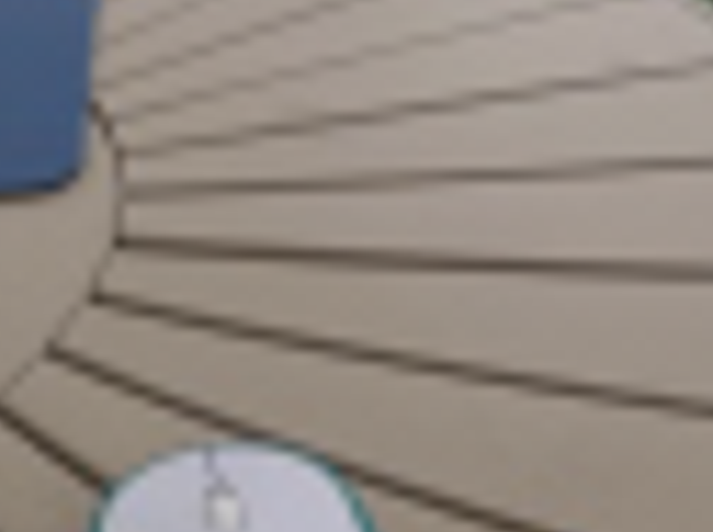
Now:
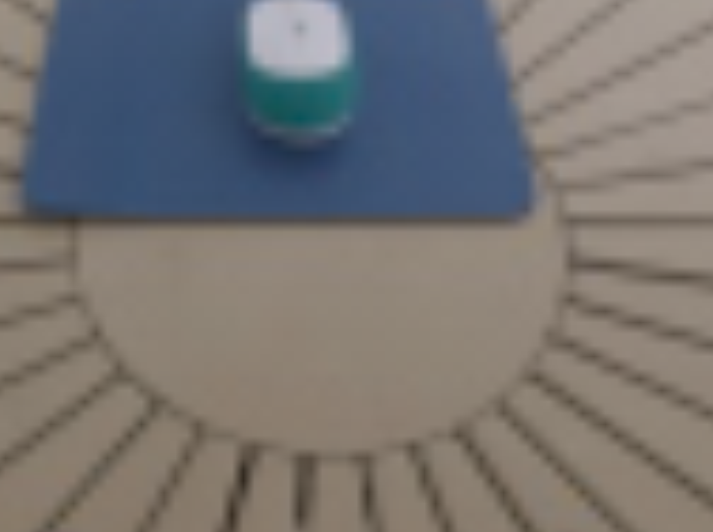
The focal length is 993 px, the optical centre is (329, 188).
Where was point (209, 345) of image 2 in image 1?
out of view
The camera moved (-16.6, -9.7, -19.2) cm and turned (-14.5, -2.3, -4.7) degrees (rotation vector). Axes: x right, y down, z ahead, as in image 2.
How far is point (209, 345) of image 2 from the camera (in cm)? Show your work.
In image 1: out of view, so can't triangulate
Depth by eye ≈ 43.2 cm
